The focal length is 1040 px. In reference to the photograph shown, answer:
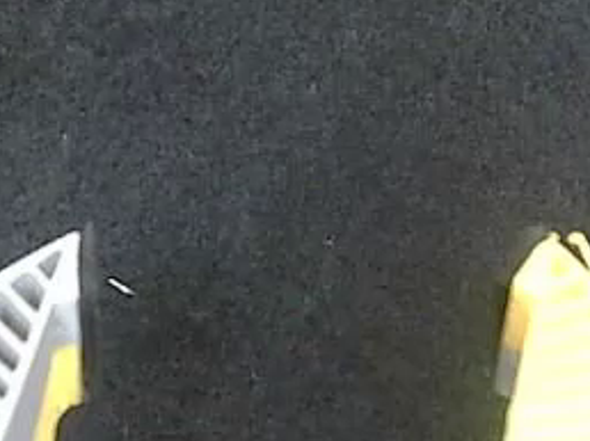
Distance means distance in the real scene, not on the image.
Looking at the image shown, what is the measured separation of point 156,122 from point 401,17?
0.180 ft

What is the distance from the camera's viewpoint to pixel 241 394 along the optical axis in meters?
0.182

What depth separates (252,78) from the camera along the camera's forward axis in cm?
18.8

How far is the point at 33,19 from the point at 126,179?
0.032m

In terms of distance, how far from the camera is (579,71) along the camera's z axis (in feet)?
0.721

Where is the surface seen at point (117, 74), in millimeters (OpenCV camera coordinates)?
(-30, -25, 176)

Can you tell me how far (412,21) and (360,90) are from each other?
1.9cm

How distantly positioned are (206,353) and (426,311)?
4.4 cm

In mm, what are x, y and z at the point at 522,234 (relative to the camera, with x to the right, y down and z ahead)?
(43, 2, 210)

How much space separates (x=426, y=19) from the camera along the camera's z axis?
0.205m

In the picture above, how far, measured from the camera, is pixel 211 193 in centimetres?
18.2

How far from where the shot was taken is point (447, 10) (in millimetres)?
207

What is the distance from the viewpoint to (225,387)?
181 mm

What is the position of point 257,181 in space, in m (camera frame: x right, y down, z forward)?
(-0.007, -0.007, 0.186)

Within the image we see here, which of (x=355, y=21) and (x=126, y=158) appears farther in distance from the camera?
(x=355, y=21)

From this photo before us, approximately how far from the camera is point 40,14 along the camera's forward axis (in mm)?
171

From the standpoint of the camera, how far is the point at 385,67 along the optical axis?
0.656 feet

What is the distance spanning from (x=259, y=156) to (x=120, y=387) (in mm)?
47
